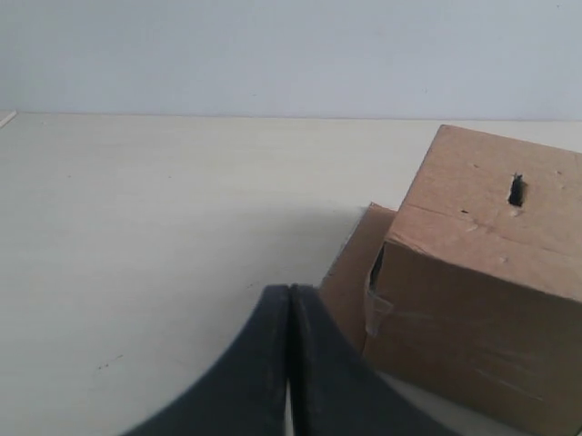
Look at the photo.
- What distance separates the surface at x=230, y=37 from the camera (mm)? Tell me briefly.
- Roughly 545 mm.
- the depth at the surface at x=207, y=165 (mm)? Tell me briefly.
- 511 mm or so.
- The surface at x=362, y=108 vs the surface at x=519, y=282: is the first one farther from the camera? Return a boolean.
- True
